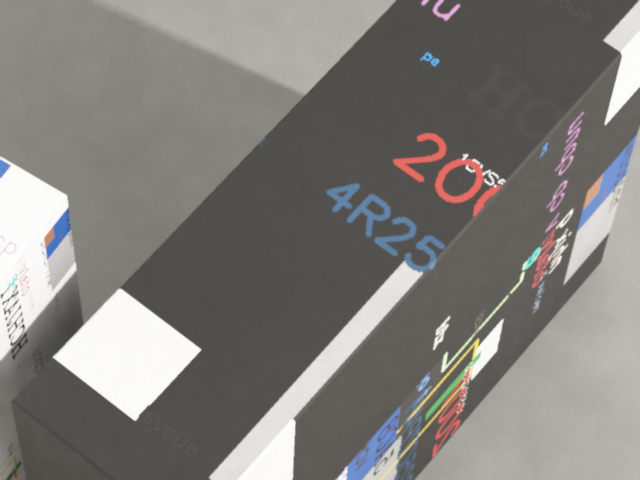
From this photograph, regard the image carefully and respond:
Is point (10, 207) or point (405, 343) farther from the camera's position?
point (405, 343)

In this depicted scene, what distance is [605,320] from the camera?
0.826 meters

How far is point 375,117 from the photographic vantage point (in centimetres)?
66.7

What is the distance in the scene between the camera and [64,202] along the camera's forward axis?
2.051 ft

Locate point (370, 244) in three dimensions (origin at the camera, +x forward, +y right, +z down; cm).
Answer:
(64.9, 1.3, 0.1)

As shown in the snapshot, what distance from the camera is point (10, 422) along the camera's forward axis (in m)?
0.678

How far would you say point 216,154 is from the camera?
0.852 metres

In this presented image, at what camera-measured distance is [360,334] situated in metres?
0.636

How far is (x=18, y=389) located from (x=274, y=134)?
10.0cm

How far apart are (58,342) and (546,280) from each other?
17.7 centimetres

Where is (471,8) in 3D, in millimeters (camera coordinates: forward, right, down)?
(685, 43, -65)

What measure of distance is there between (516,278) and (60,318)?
14.9 centimetres

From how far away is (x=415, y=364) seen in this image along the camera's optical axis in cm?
69.8

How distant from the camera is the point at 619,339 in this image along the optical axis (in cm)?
82.2

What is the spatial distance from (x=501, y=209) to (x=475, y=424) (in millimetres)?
152

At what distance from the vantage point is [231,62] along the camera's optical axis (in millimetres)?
870

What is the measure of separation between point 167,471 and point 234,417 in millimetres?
23

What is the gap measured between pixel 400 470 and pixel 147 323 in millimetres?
159

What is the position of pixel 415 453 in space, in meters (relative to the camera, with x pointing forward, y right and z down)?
(0.772, 0.030, 0.068)
